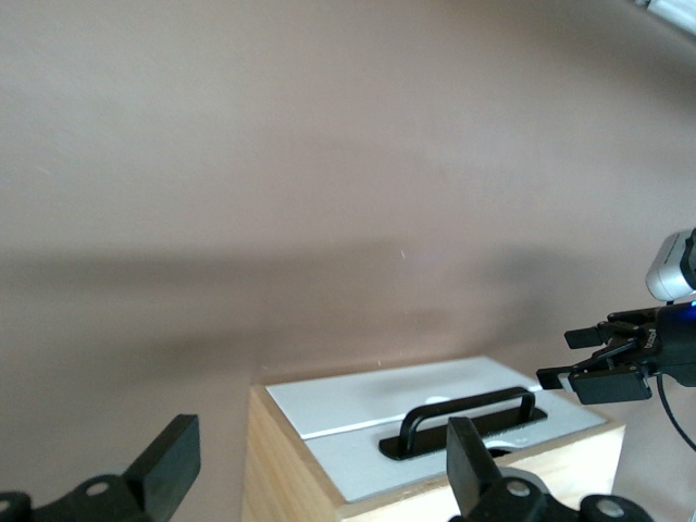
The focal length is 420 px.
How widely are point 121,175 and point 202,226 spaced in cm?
7.9

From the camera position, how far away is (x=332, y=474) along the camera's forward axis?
12.84 inches

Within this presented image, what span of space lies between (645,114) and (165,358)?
829mm

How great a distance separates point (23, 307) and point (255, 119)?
0.819ft

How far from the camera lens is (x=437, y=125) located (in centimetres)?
50.2

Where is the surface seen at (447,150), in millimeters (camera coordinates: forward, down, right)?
(517, -142, 118)

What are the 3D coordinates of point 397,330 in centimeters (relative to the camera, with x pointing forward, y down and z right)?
(53.9, 8.2, 5.9)

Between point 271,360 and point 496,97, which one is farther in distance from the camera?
point 496,97

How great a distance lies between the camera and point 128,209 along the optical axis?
35.7cm

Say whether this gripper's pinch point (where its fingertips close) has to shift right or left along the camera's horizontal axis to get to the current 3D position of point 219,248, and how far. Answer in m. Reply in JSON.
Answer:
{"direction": "left", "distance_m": 0.116}

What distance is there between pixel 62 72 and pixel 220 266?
196 mm

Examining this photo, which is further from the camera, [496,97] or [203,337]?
[496,97]

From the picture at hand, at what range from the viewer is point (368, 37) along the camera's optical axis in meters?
0.433

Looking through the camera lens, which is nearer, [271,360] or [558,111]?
[271,360]

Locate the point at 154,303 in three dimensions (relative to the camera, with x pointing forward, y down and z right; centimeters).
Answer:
(38.4, 3.5, -18.0)

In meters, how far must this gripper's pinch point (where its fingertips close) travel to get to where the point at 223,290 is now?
0.277

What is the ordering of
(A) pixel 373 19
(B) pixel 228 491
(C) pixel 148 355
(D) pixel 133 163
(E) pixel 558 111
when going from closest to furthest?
(D) pixel 133 163 < (C) pixel 148 355 < (A) pixel 373 19 < (B) pixel 228 491 < (E) pixel 558 111

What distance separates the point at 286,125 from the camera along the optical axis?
1.346 ft

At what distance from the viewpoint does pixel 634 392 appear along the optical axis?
1.231 ft

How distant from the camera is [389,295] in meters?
0.520

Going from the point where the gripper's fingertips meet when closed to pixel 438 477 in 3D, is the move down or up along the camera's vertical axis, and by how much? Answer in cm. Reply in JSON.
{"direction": "down", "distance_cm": 10.8}

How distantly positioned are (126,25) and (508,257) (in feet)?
1.734

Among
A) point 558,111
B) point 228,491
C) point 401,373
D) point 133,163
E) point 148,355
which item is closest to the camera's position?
point 133,163

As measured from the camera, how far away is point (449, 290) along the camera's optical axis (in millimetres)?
570

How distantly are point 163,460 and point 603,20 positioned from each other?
2.508ft

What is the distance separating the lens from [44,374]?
35.0 centimetres

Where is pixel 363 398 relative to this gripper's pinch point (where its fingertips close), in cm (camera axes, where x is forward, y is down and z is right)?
(29.0, 8.1, 2.4)
